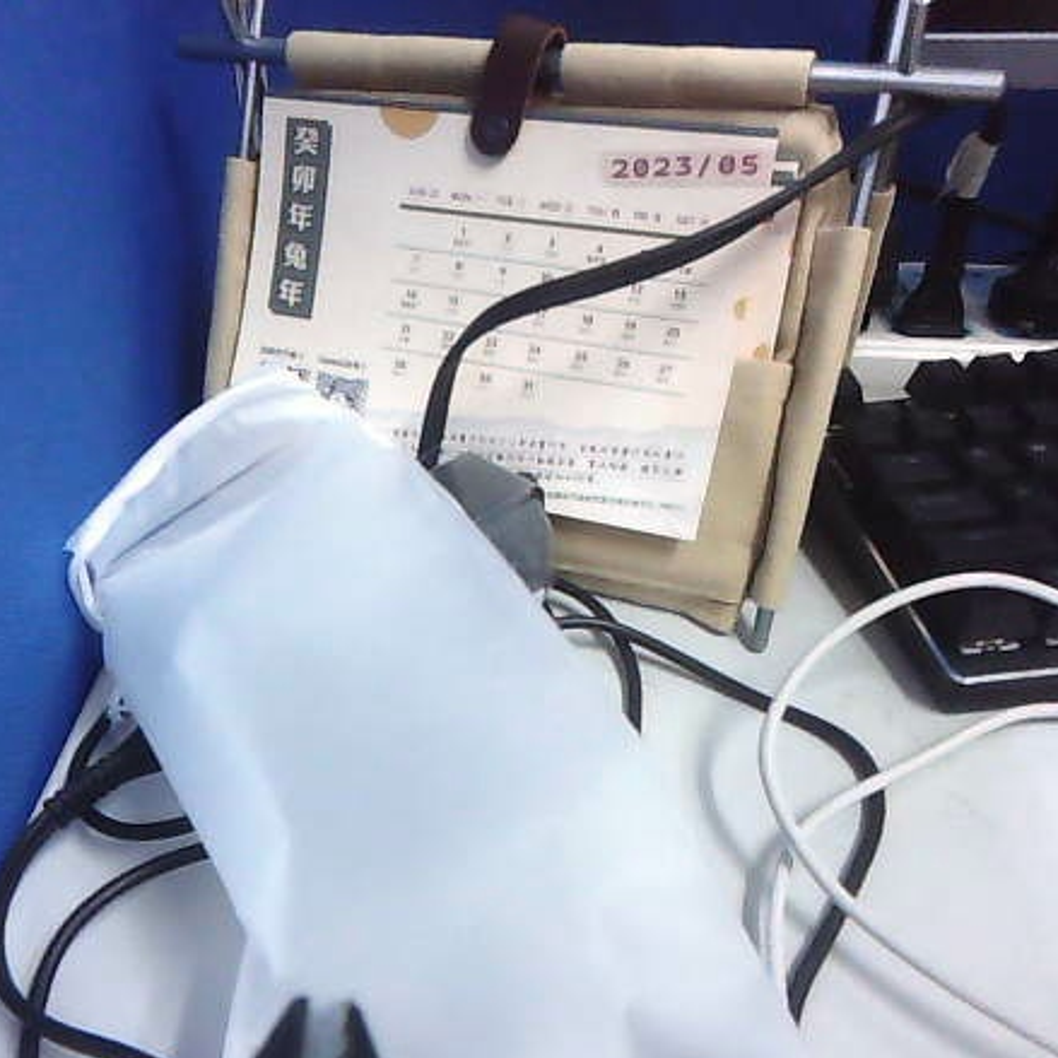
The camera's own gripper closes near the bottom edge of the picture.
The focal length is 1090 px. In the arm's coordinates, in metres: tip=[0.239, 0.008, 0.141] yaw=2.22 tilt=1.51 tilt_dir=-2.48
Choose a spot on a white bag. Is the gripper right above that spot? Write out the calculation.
White bag: at (435, 820)
Where the gripper would land: below the image
Error right in the image ≈ 0.006 m
Error up in the image ≈ 0.099 m
Image right, in the arm's axes = (cos(yaw), sin(yaw)) = (cos(2.22), sin(2.22)) = (-0.605, 0.797)
Image up, in the arm's axes = (-sin(yaw), cos(yaw)) = (-0.797, -0.605)
Move = error right × image right + error up × image up = 0.006 × (-0.605, 0.797) + 0.099 × (-0.797, -0.605) = (-0.083, -0.055) m
New position = tip + move = (0.239, 0.008) + (-0.083, -0.055) = (0.156, -0.047) m
Length of the move = √((-0.083)² + (-0.055)²) = 0.100 m
Lined up (within 0.02 m)? 0.100 ≥ 0.02, so no
